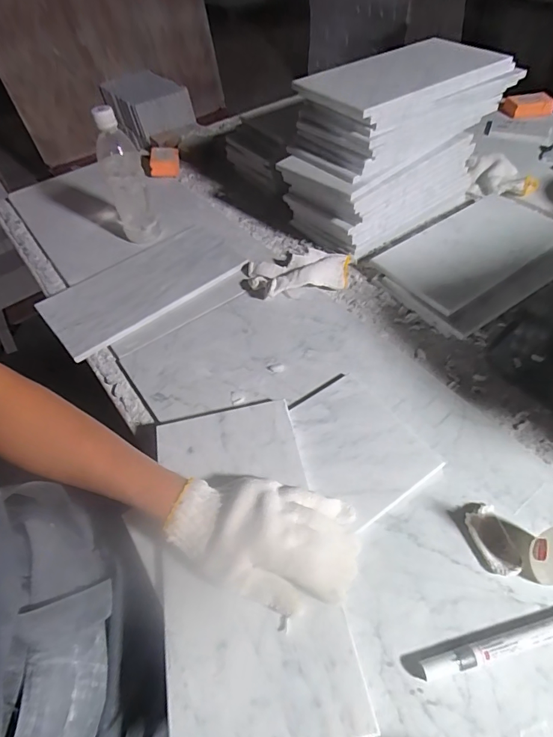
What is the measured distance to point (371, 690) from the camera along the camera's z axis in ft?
1.068

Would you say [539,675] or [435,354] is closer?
[539,675]

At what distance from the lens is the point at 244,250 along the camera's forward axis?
707mm

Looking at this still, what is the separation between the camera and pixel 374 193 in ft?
1.979

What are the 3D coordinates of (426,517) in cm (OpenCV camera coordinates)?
(15.0, 15.0, 41.2)

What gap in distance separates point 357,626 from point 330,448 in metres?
0.166

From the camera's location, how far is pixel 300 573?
33.7cm

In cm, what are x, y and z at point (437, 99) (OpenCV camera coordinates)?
(23.2, -38.6, 59.0)

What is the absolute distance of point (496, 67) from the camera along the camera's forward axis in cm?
62.3

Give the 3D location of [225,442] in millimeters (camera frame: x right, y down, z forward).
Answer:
(-57, 82, 457)

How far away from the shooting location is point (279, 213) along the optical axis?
779 mm

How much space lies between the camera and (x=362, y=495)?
0.419 metres

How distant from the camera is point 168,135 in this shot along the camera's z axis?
3.313ft

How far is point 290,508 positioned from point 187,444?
147 millimetres

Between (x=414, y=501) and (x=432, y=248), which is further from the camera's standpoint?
(x=432, y=248)

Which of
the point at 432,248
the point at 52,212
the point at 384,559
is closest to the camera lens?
the point at 384,559

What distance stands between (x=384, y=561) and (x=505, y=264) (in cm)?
48.5

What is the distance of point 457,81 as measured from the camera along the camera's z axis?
58.8 centimetres

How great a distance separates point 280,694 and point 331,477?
0.613ft

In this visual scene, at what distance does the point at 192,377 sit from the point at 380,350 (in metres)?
0.254

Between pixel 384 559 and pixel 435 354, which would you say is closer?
pixel 384 559

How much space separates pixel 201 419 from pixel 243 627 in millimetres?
214

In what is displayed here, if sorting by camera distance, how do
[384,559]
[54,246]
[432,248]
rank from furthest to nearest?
[54,246] → [432,248] → [384,559]
